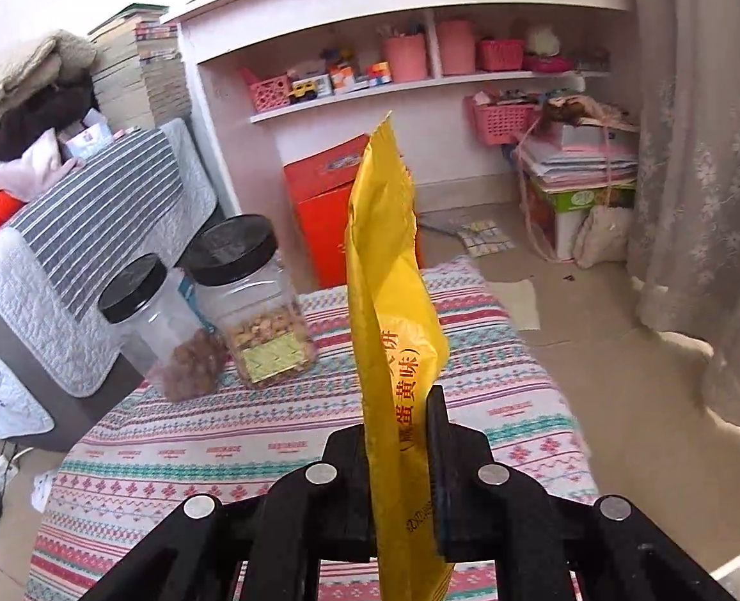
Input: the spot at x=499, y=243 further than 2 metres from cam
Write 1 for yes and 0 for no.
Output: 0
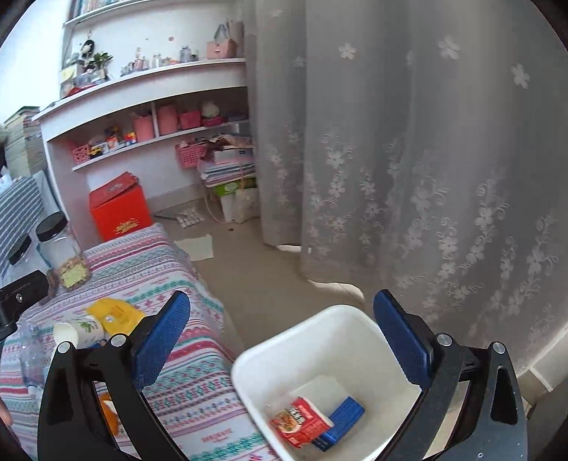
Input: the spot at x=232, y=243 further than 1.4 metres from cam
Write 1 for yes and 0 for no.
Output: 0
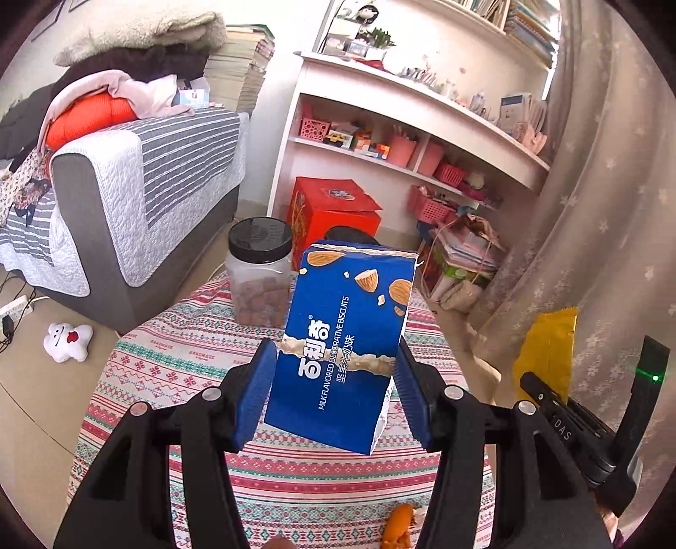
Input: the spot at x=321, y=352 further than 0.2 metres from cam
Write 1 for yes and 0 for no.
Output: 0
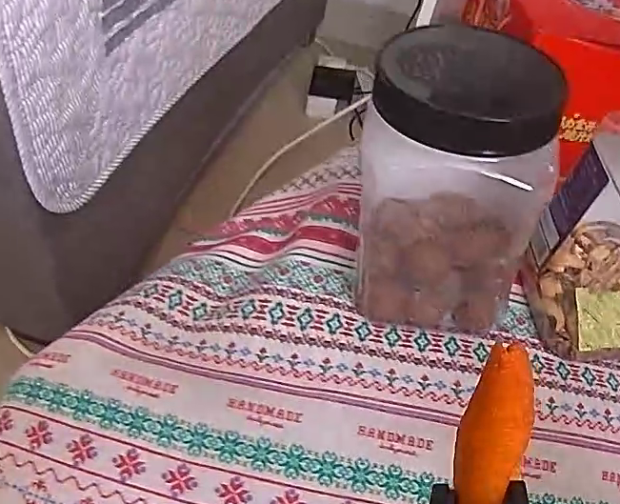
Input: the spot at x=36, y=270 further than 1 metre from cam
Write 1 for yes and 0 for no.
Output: 0
